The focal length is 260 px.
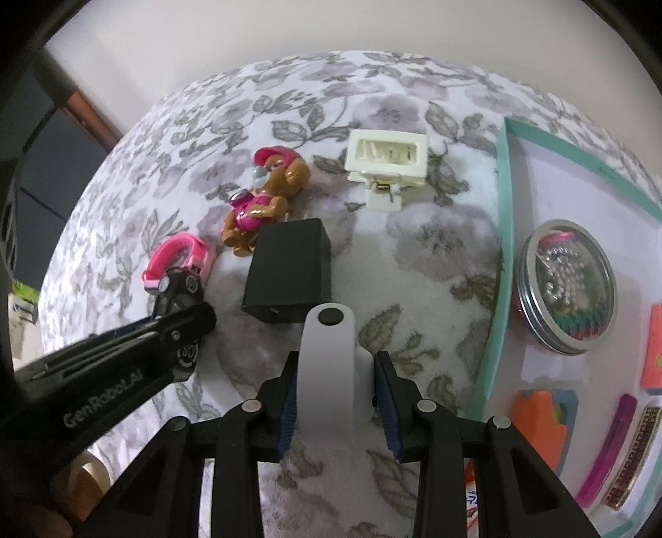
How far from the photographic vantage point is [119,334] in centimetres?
10.3

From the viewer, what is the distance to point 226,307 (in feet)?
0.52

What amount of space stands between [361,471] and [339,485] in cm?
1.6

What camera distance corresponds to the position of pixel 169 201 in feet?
0.70

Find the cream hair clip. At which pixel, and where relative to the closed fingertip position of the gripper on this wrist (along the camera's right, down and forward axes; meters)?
(387,165), offset (0.030, -0.111, 0.006)

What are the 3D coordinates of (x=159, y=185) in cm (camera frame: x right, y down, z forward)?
(-21.3, -12.9, 23.4)

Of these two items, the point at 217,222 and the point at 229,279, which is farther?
the point at 217,222

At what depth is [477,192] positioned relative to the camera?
5.68 inches

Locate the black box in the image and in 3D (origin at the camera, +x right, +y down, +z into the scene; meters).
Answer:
(290, 273), at (-0.022, -0.009, 0.123)

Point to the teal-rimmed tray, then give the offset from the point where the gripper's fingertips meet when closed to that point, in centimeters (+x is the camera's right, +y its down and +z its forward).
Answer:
[503, 231], offset (9.5, -7.1, -0.9)

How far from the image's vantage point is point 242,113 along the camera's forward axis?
24.1 cm

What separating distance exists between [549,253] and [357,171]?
0.12 m

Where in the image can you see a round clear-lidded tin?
[567,285]

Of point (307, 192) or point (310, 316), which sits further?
point (307, 192)

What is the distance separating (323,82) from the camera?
228 mm

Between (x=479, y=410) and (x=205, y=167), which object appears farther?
(x=205, y=167)

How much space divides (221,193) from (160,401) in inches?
7.04

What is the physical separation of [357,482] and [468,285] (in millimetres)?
124

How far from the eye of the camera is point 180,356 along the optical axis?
11.9 centimetres

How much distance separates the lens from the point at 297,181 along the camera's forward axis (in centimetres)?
14.9

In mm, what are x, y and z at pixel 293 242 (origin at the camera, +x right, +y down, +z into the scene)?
(-22, -25, 130)
